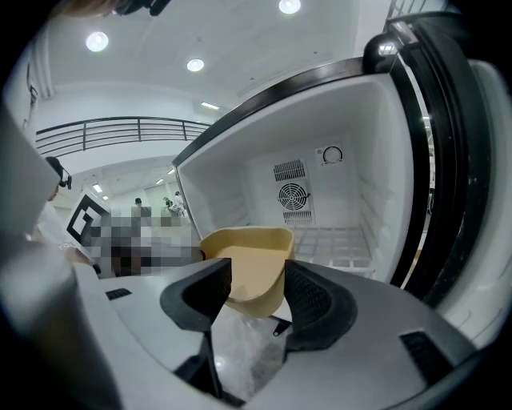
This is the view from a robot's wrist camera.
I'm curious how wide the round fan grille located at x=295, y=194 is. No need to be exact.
82 mm.
